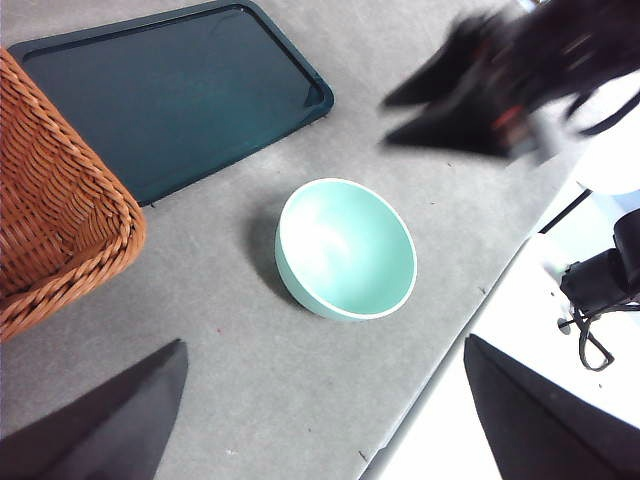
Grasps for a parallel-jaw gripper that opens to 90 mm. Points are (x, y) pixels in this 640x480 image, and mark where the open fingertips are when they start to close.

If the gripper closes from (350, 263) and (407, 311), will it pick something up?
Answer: Yes

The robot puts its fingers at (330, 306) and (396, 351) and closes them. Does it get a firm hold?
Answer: No

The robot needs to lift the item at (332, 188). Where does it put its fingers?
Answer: [[352, 258], [413, 300]]

